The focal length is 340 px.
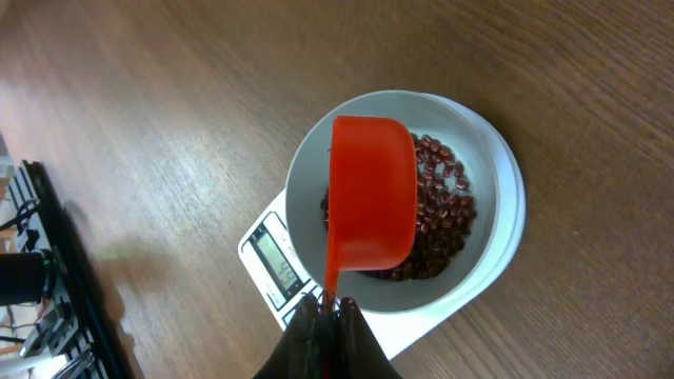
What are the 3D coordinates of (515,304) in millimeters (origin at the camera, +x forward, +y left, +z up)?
(223, -119, -76)

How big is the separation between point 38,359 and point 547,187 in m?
0.577

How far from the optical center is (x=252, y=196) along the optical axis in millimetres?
332

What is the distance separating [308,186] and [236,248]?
0.503 feet

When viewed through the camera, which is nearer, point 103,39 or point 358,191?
point 358,191

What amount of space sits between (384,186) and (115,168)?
45.3 cm

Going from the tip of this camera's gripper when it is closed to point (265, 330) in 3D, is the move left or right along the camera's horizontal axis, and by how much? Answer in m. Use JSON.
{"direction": "left", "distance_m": 0.061}

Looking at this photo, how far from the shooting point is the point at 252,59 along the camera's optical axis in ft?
1.159

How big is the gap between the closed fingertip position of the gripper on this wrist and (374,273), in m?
0.126

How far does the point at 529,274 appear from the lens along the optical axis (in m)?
0.222

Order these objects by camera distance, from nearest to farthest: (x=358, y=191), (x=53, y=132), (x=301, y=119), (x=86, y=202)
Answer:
(x=358, y=191) < (x=301, y=119) < (x=86, y=202) < (x=53, y=132)

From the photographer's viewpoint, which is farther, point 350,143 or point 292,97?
point 292,97

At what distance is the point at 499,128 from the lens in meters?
0.240

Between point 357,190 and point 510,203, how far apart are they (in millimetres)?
134

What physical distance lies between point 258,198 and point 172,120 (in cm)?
16.3

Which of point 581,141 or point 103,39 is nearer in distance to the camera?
point 581,141

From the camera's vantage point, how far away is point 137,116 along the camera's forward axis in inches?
16.96

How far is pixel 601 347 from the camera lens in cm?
20.1

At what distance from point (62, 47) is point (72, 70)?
0.058m

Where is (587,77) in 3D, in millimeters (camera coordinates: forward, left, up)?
(220, -164, 72)

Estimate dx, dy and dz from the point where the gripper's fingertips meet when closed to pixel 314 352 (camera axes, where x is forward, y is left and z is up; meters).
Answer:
(-0.030, 0.004, 0.004)

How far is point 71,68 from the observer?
1.715 ft

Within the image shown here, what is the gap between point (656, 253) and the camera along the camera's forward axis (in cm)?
19.5

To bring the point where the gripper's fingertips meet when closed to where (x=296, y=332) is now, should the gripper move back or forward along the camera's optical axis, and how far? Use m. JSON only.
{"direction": "back", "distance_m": 0.024}

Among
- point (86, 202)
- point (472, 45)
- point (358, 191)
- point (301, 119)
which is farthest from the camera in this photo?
point (86, 202)

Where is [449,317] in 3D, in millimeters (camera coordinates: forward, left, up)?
(241, -81, -91)

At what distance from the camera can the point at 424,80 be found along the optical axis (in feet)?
0.880
